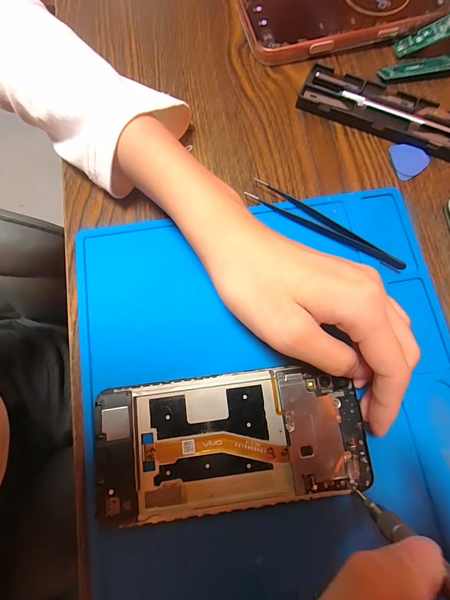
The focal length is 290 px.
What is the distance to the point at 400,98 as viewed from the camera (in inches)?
8.67

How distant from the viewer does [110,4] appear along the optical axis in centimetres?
24.8

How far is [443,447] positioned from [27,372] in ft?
1.403

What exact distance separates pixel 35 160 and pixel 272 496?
4.702 ft

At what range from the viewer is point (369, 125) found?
0.218 metres

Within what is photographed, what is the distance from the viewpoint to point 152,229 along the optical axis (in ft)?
0.650

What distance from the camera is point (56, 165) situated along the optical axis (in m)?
1.171

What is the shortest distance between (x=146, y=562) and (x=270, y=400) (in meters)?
0.106

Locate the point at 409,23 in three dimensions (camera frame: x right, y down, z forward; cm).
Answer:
(15.0, -22.4, 23.4)

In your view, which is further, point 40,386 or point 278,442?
point 40,386

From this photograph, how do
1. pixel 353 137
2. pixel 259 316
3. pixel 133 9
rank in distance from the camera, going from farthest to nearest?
pixel 133 9 > pixel 353 137 > pixel 259 316

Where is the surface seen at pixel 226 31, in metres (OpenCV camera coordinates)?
(0.001, -0.227, 0.244)

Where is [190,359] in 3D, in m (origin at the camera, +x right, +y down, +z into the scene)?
(-0.021, 0.037, 0.179)

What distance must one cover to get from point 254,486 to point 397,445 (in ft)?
0.286

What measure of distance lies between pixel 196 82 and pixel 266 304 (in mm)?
207

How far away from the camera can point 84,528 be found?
15.6 cm

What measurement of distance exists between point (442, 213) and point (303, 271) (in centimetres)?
14.5

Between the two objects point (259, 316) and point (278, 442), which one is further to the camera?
point (278, 442)

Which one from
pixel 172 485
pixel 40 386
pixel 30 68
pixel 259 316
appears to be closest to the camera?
pixel 259 316

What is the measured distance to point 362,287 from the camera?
12.8cm

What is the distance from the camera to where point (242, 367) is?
176 mm

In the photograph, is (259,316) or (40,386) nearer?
(259,316)

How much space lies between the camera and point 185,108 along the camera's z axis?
20.0 cm
